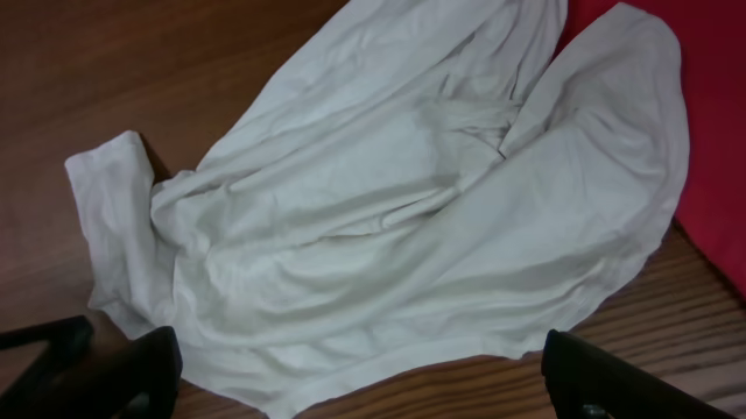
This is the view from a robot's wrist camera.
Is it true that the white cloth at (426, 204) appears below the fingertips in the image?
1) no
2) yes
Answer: 1) no
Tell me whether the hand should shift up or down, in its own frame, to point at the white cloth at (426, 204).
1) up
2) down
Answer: 2) down
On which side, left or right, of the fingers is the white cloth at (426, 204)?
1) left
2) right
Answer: 2) right
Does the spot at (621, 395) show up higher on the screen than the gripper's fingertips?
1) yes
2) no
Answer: 2) no
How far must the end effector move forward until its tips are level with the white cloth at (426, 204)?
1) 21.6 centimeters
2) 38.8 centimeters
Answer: 1) 21.6 centimeters
